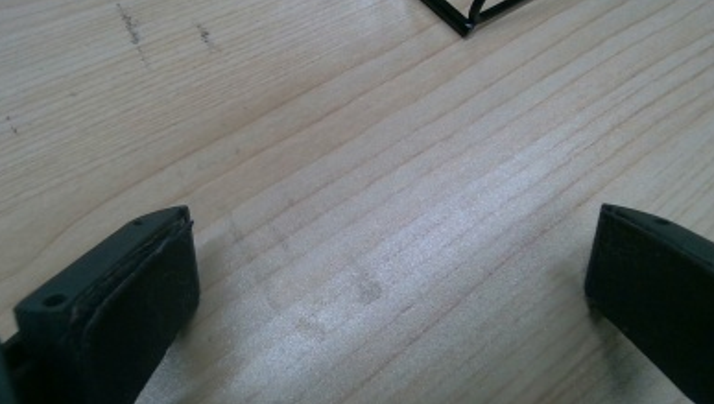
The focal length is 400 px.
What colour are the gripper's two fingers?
Black
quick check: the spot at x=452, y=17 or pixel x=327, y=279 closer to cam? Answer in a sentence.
It looks like pixel x=327, y=279 is nearer.
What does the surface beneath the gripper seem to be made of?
It seems to be made of light wood or a wood-look laminate with visible grain.
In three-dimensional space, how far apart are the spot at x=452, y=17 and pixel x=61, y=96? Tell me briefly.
Somewhere around 0.130 m.
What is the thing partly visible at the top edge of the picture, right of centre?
Part of a thin black frame
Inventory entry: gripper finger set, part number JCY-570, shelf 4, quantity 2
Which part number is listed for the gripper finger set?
JCY-570
